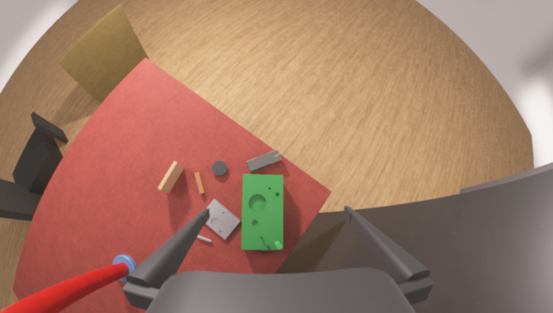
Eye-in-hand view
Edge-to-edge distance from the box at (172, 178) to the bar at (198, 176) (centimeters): 4.1 centimetres
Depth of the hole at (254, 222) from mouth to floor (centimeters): 0.5 centimetres
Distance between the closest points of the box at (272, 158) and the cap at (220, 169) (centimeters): 5.8 centimetres
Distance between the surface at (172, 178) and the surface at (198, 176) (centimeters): 7.7 centimetres
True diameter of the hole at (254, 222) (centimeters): 1.7 centimetres
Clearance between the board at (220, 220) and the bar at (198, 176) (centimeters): 3.2 centimetres
